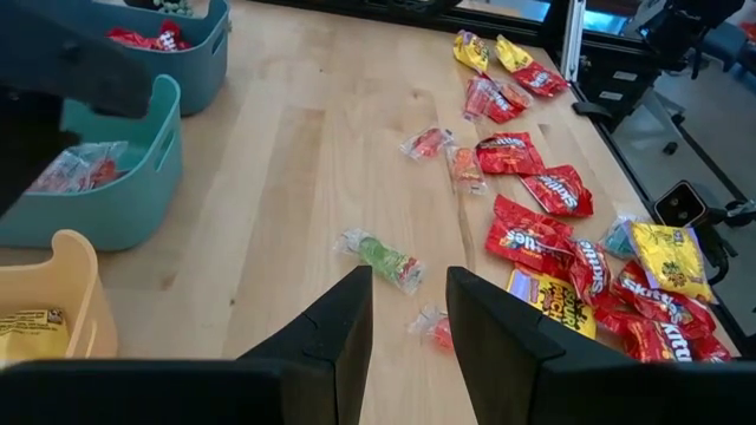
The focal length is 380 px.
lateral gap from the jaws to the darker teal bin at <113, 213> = 0.187 meters to the left
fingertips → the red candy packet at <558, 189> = 0.349 meters
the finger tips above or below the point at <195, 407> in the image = above
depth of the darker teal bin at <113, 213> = 0.250 meters
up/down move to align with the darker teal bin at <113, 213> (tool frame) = 0.028 meters down
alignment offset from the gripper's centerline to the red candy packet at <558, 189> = 0.177 meters to the right; 0.056 meters down
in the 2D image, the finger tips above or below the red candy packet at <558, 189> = below
